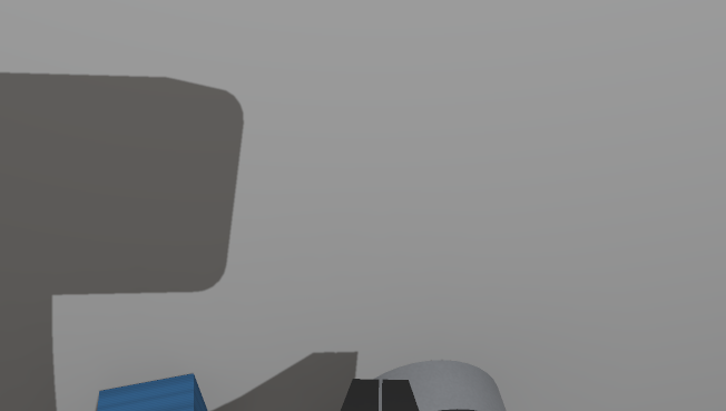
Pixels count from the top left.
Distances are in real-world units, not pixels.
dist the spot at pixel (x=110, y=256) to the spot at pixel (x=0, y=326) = 0.030m
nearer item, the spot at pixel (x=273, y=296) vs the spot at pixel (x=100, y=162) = the spot at pixel (x=100, y=162)
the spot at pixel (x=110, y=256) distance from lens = 0.155m
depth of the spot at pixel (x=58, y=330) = 0.165m
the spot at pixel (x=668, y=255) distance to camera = 0.181m
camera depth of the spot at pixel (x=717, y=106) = 0.155m
